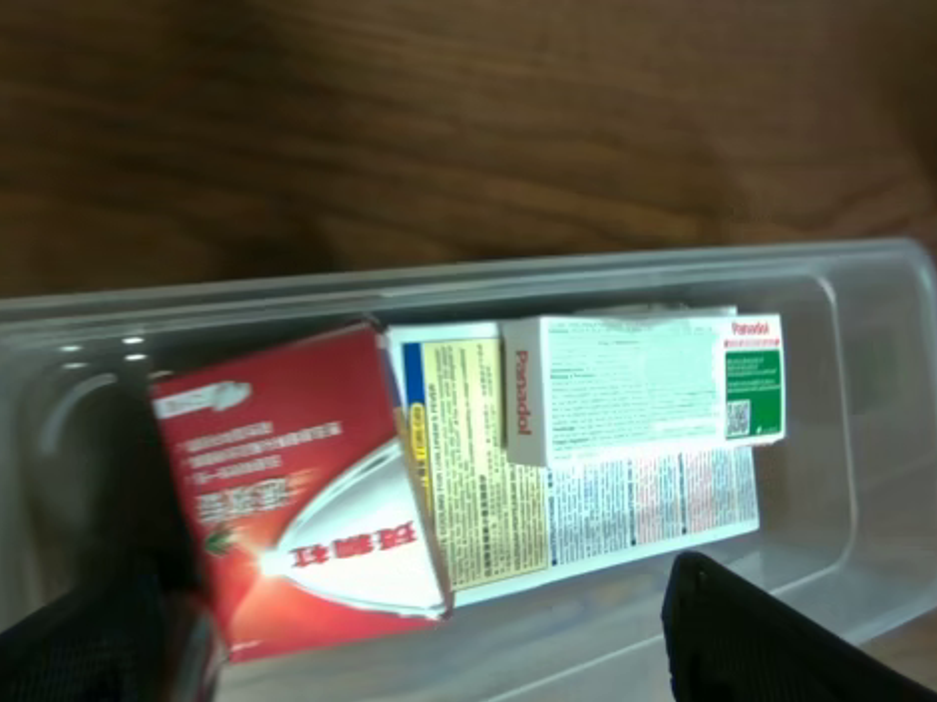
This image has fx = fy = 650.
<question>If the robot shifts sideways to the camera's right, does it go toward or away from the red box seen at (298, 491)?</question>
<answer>Away from</answer>
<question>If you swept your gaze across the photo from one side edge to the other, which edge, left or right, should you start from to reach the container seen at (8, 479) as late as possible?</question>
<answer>Right</answer>
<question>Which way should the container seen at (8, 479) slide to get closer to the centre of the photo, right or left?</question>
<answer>Right</answer>
